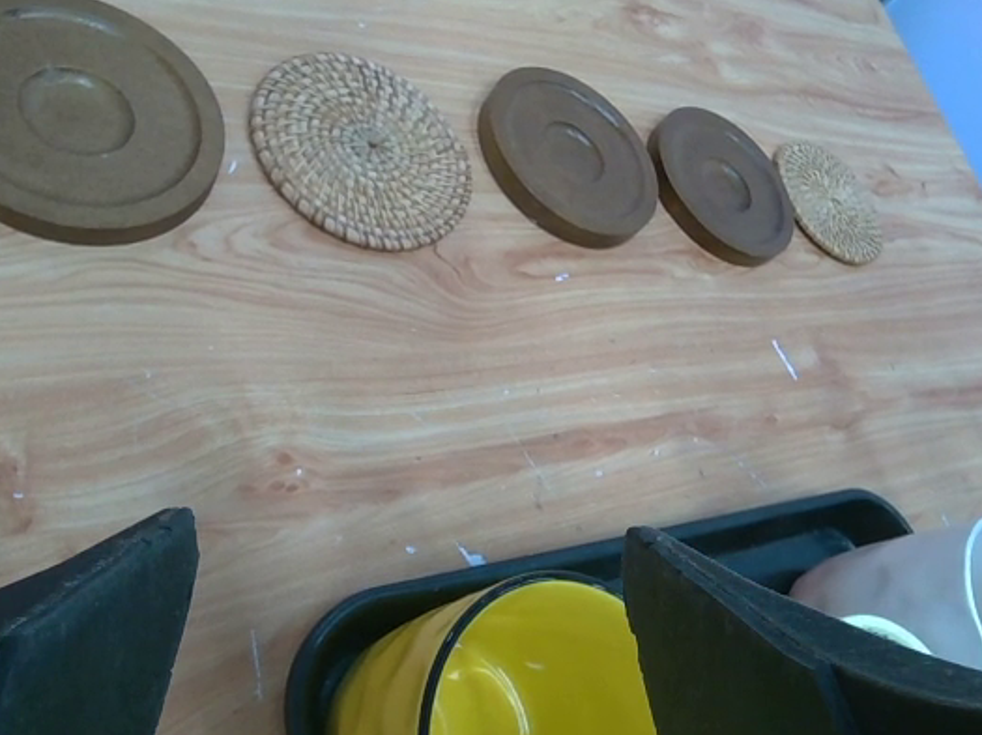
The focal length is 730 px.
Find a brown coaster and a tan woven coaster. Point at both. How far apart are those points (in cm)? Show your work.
Brown coaster: at (55, 109), depth ≈ 27.0 cm
Tan woven coaster: at (354, 146), depth ≈ 32.9 cm
Gap in the image plane ≈ 10.8 cm
Depth gap = 32.9 - 27.0 = 5.9 cm
Straight-line distance = √(gap in the image plane² + depth gap²) = √(10.8² + 5.9²) = 12.3 cm
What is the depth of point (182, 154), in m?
0.28
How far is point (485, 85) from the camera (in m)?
0.39
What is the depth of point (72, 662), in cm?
9.7
